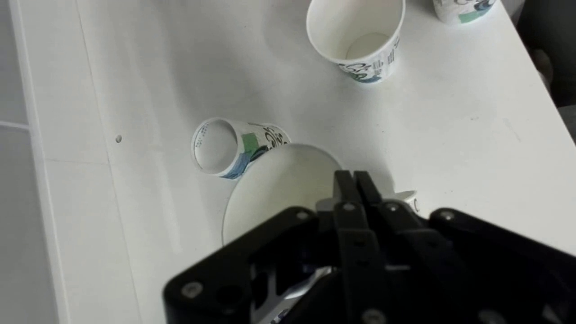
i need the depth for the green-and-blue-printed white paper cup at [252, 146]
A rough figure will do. 347 mm
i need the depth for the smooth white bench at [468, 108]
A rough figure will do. 355 mm
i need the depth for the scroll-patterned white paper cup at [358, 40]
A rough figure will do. 404 mm
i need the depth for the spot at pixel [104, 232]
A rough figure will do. 497 mm
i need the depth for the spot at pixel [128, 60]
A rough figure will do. 550 mm
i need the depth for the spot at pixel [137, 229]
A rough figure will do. 518 mm
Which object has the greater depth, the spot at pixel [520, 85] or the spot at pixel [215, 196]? The spot at pixel [215, 196]
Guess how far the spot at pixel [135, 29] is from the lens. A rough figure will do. 549 mm
